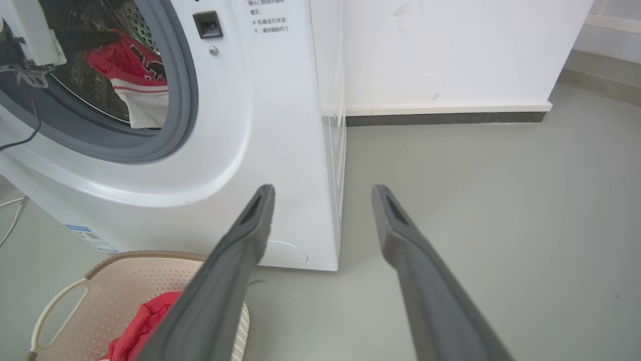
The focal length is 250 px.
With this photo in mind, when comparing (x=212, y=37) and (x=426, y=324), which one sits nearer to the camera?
(x=426, y=324)

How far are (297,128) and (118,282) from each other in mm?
488

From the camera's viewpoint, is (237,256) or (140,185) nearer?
(237,256)

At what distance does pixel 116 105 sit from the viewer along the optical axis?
0.566 m

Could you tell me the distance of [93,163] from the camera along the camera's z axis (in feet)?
1.299

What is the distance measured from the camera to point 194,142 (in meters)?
0.335

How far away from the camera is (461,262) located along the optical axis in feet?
1.696

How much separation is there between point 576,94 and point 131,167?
4.778ft

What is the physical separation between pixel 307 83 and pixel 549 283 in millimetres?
595

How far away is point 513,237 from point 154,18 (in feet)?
2.396

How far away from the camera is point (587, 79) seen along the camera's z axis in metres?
0.940

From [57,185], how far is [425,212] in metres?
0.768

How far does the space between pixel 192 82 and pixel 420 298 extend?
0.989ft

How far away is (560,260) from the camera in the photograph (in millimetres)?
487

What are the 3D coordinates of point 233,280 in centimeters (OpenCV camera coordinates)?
(-2.4, 2.9, 6.9)

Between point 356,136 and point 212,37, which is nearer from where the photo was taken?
point 212,37

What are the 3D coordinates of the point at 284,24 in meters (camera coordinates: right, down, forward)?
(-0.029, -0.128, 0.204)

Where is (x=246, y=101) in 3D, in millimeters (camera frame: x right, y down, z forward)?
(-80, -84, 270)

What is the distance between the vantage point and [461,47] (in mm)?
709

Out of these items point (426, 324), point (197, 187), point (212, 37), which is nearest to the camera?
point (426, 324)

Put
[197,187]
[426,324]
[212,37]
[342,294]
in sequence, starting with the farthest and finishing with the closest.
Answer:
[342,294] → [197,187] → [212,37] → [426,324]

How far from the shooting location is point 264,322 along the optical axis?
0.481m

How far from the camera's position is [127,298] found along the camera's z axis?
48.5cm
